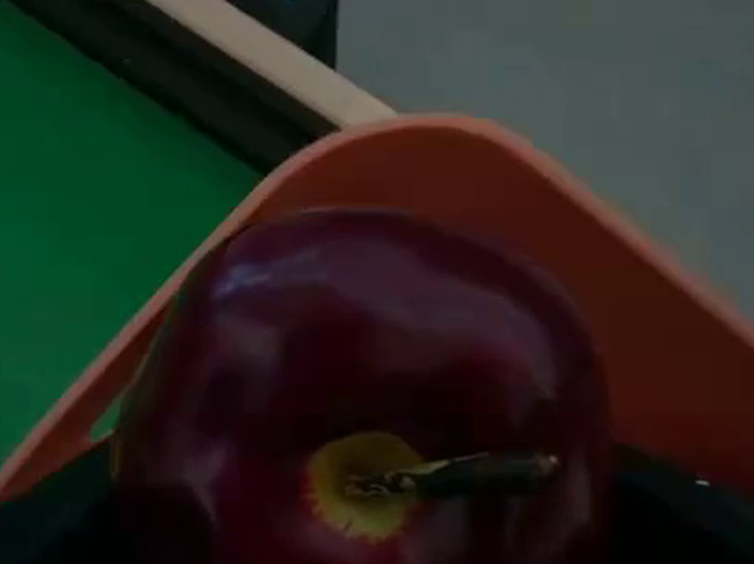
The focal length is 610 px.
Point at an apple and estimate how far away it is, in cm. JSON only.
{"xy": [373, 351], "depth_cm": 6.7}
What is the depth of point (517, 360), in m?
0.068
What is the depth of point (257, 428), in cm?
6.7
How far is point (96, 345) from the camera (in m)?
0.187
